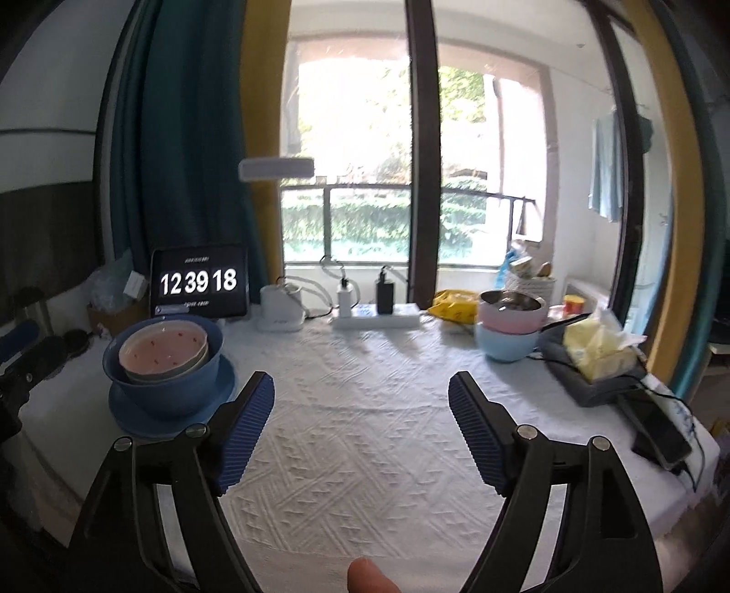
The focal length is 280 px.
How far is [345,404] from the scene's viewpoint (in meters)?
0.35

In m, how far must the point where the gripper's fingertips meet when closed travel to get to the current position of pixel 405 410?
0.24

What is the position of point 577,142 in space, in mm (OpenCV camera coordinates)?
(1789, -1292, 1531)

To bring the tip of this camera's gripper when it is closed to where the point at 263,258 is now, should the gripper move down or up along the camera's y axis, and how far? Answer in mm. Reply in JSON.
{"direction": "up", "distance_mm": 127}

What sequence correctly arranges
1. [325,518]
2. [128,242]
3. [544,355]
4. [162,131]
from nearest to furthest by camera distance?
[325,518], [544,355], [162,131], [128,242]

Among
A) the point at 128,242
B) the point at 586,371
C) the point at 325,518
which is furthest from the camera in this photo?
the point at 128,242

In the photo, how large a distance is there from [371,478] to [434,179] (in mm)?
660

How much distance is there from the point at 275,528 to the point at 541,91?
2781mm

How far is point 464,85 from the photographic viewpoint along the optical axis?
64.50 inches

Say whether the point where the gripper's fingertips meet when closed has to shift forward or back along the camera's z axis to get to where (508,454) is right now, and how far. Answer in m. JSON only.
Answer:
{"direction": "back", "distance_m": 0.063}

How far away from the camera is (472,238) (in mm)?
2141

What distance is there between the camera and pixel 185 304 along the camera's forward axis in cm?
53.8

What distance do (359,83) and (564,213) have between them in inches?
73.54

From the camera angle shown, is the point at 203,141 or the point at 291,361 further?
the point at 203,141

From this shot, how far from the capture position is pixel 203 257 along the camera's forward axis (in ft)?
1.87

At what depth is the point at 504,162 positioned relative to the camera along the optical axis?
1832 mm

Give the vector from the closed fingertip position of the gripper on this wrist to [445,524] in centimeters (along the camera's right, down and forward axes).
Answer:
(7.2, 16.0, 4.8)

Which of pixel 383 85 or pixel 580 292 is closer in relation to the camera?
pixel 383 85

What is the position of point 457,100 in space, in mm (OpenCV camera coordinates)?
(749, -1544, 1692)

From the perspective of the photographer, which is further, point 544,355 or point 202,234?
point 202,234

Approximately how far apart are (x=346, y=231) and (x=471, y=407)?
208.2 cm

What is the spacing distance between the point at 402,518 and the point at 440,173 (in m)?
0.70

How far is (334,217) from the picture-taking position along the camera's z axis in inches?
80.85

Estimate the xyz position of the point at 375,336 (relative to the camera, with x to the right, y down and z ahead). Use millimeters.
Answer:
(27, 73, 540)

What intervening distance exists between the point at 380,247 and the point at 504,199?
111.4 cm

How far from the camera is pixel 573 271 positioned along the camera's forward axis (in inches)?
75.76

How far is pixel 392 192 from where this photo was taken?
1.98 m
